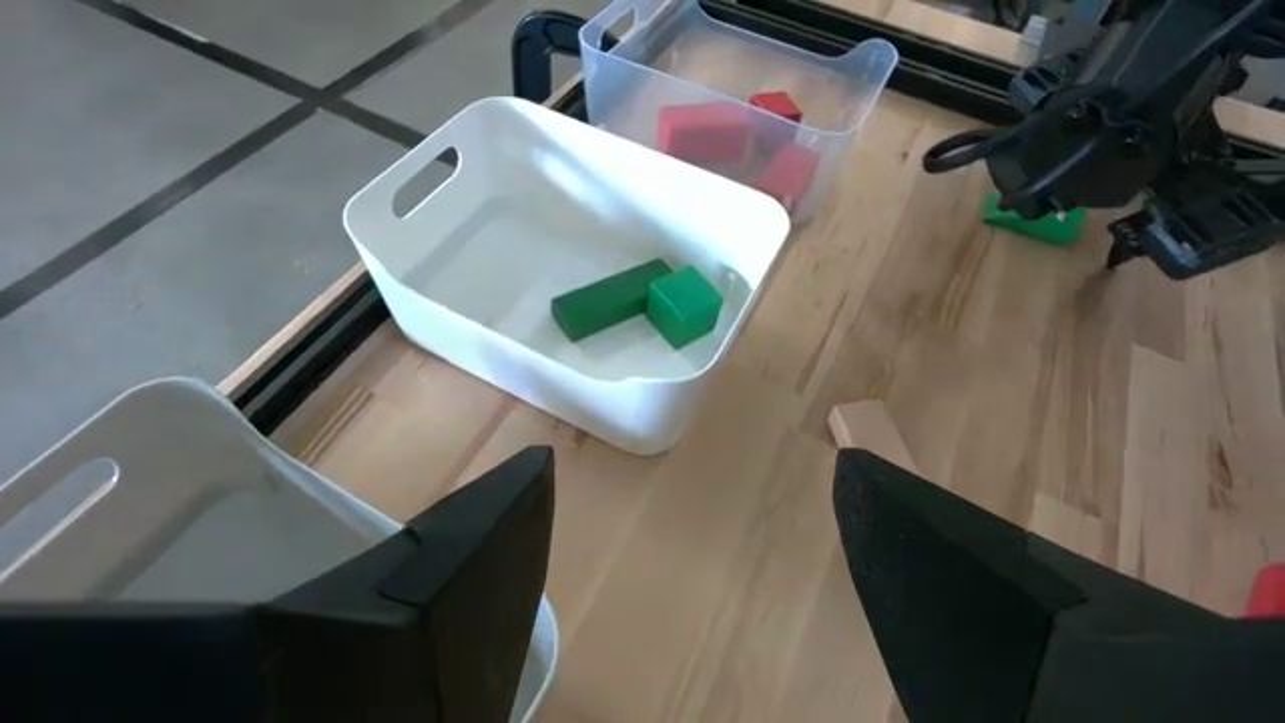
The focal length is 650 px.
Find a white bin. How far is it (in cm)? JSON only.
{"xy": [525, 264], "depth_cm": 40.3}
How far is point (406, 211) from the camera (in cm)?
37.4
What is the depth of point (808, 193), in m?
0.430
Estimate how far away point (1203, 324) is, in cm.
42.8
